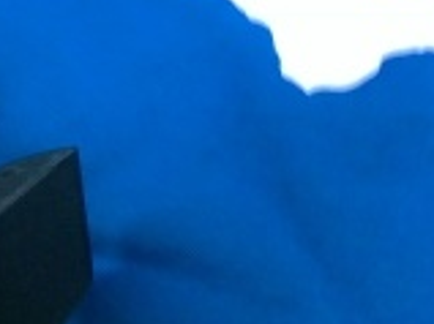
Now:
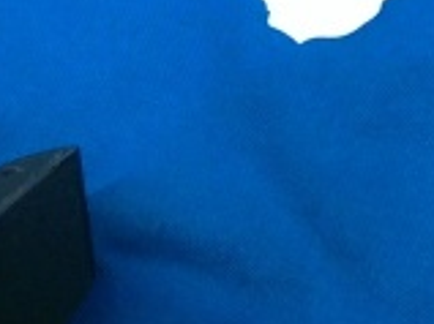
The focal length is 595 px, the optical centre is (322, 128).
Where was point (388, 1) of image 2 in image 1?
[387, 62]
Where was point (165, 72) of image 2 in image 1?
[186, 109]
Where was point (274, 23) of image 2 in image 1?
[286, 74]
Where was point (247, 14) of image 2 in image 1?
[261, 63]
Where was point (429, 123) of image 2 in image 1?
[420, 169]
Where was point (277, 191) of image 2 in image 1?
[284, 222]
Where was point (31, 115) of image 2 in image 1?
[63, 142]
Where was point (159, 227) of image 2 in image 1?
[178, 249]
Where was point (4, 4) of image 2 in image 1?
[40, 38]
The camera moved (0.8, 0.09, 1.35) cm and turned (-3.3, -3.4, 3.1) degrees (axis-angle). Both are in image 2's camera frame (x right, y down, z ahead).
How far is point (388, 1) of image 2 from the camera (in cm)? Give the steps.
Same point in image 1: (387, 62)
Lens distortion: small
Corrected for the turn = (387, 62) rotated by (3.3, 3.4, -3.1) degrees = (419, 22)
Parallax in x = 419 - 388 = 31 px
Pixels from centre = 419 - 322 = 97 px
Depth = (focal length · move right - pixels from centre · move ahead) / parallax = (595 · 0.8 - 97 · 1.35) / 31 = (476 - 130.95) / 31 = 345.05 / 31 = 11.1 cm
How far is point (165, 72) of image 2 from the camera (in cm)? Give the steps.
Same point in image 1: (186, 109)
Lens distortion: small
Corrected for the turn = (186, 109) rotated by (3.3, 3.4, -3.1) degrees = (221, 81)
Parallax in x = 221 - 165 = 56 px
Pixels from centre = 221 - 322 = -101 px
Depth = (focal length · move right - pixels from centre · move ahead) / parallax = (595 · 0.8 - (-101) · 1.35) / 56 = (476 - (-136.35)) / 56 = 612.35 / 56 = 10.9 cm
